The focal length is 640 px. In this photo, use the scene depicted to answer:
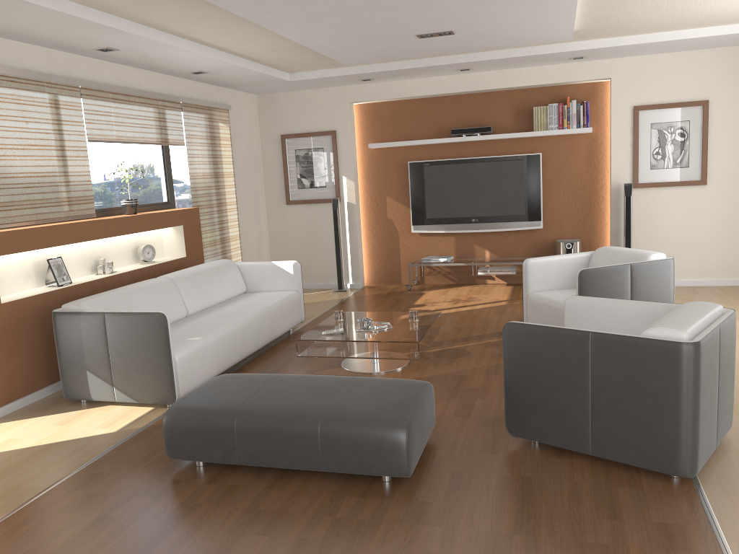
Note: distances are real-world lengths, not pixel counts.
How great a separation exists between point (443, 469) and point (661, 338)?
46.3 inches

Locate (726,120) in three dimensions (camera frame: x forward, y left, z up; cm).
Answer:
(673, -375, 165)

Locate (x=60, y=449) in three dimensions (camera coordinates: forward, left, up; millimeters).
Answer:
(3628, 1749, -980)

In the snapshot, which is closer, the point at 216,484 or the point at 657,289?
the point at 216,484

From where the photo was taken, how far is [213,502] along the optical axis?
9.60ft

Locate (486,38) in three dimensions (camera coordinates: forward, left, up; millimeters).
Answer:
(5434, -990, 2025)

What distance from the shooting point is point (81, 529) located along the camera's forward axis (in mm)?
2755

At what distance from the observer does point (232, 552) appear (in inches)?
99.3

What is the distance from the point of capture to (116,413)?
4.15 meters

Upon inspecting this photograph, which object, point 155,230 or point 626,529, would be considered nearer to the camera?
point 626,529

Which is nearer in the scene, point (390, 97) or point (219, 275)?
point (219, 275)

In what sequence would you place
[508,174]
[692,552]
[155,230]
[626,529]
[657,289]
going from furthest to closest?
[508,174] → [155,230] → [657,289] → [626,529] → [692,552]

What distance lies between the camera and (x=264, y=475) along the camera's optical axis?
3159 mm

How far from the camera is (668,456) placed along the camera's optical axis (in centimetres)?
280

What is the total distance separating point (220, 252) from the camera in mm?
7178

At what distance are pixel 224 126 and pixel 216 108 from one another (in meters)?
0.24

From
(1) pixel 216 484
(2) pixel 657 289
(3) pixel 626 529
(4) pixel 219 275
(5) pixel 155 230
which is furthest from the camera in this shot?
(5) pixel 155 230

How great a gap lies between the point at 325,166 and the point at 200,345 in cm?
414

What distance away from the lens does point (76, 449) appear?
3.62 m

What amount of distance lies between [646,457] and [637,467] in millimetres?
169

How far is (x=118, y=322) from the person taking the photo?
411 centimetres

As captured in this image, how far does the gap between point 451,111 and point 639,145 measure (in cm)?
217

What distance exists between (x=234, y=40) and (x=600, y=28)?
3.21 meters
